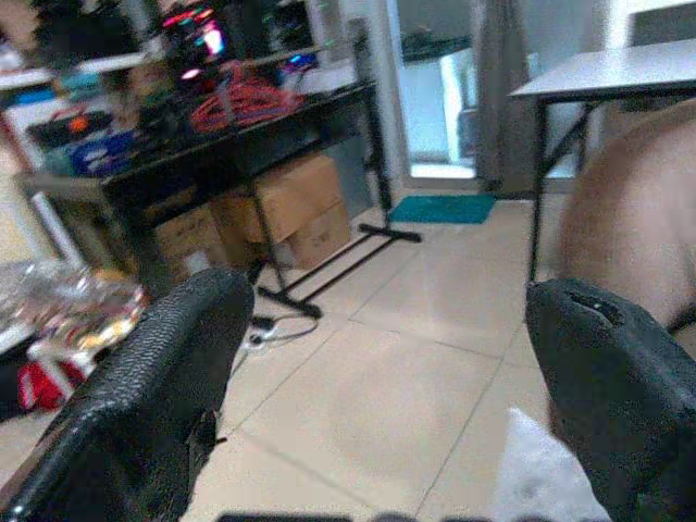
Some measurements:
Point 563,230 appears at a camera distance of 72 centimetres.
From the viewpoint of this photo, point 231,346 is 9 centimetres away.
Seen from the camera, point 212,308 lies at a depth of 7 centimetres.
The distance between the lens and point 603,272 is 67 centimetres.
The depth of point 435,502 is 94 centimetres.
